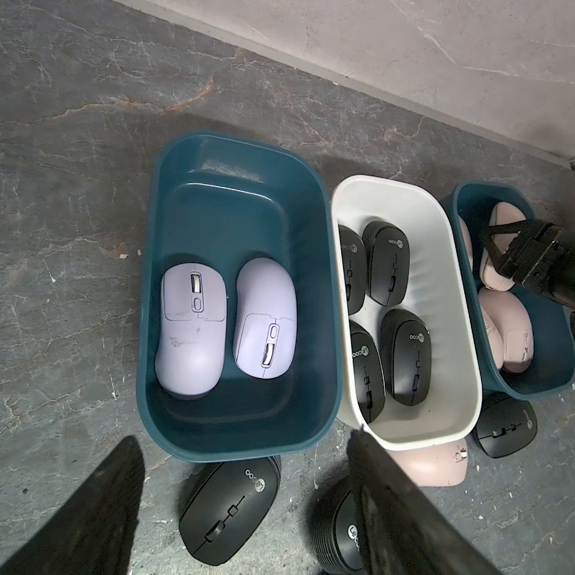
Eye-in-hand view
hand lateral shift for the black mouse at (234, 496): Left 0.4 in.
fingers-to-black mouse at (234, 496) vertical offset, tool frame: Down 6.9 in.
camera-to-black mouse at (234, 496) distance: 10.1 in.
